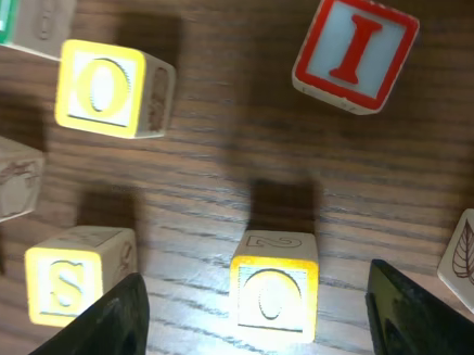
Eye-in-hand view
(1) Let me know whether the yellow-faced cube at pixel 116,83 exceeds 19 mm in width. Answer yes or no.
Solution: yes
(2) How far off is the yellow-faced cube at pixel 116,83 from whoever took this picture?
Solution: about 11.6 cm
